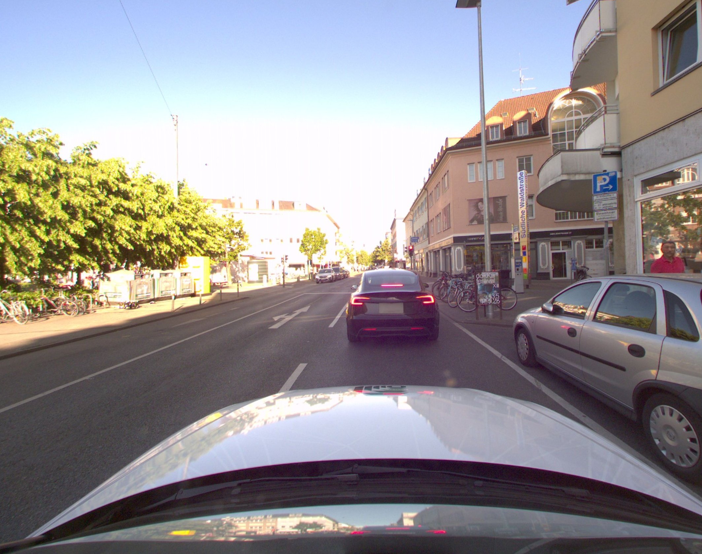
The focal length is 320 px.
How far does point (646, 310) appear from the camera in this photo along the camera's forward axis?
8.06 feet

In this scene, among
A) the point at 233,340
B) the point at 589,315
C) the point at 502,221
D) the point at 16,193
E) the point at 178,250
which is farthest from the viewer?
the point at 502,221

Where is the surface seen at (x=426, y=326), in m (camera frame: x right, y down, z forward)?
(1.38, 0.88, 5.72)

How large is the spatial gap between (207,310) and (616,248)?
15.7m

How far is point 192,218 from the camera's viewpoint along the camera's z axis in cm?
2096

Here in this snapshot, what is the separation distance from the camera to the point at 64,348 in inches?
306

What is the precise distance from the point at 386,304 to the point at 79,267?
1538 cm

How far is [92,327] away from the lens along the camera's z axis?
10.5m

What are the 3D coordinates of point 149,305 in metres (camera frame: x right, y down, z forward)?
(-9.48, 1.28, 16.15)

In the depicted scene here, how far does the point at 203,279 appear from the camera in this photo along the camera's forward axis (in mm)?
20439

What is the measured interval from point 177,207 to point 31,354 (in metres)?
12.6

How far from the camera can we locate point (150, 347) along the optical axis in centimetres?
716

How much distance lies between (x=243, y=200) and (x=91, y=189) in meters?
70.5

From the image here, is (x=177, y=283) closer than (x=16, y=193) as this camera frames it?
No

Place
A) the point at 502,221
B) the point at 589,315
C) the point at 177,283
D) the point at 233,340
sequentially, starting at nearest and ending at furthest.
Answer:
the point at 589,315, the point at 233,340, the point at 177,283, the point at 502,221

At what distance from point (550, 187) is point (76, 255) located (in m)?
17.8

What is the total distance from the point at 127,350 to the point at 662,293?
27.8ft

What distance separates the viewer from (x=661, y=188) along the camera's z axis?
6.80 m

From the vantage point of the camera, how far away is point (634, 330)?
253cm

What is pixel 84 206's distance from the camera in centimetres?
1379

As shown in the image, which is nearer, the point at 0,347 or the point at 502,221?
the point at 0,347

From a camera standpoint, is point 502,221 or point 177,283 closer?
point 177,283

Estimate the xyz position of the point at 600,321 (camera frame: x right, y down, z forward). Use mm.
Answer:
(2473, 432, 2988)
